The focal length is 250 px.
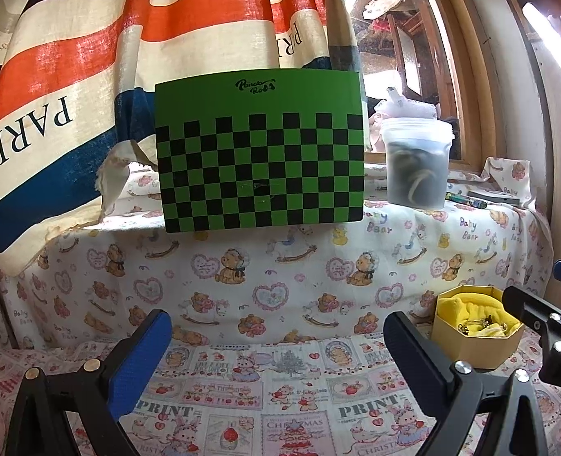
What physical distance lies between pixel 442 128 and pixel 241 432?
1.173 feet

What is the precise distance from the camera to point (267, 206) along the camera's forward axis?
0.20m

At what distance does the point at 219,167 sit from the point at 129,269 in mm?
149

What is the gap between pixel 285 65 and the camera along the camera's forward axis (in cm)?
30.1

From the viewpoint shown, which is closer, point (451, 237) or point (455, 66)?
point (451, 237)

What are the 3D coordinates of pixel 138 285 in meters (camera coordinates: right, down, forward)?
(-0.153, 0.060, 0.234)

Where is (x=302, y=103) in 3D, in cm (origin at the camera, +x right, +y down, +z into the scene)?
(1.7, -9.9, 18.1)

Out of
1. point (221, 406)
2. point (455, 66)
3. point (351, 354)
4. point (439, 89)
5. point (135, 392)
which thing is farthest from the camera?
point (439, 89)

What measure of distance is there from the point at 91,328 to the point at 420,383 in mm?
356

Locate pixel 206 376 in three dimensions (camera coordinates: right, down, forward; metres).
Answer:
(-0.070, 0.141, 0.203)

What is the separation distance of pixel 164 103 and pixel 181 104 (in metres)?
0.02

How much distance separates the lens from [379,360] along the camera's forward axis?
21.6 cm

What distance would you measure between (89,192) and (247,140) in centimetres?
18.5

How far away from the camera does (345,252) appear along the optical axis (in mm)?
239

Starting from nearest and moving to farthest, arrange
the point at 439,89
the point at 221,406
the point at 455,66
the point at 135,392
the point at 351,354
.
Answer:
the point at 135,392
the point at 221,406
the point at 351,354
the point at 455,66
the point at 439,89

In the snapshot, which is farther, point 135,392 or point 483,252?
point 483,252

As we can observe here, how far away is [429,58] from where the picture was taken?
2.190ft

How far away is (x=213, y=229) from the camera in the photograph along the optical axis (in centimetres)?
20.6

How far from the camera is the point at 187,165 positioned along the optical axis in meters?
0.19

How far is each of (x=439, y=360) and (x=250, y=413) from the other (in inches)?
6.58

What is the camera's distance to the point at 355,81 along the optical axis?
17.8 cm

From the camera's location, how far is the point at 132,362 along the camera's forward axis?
0.217 ft

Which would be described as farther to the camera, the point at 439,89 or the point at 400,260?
the point at 439,89
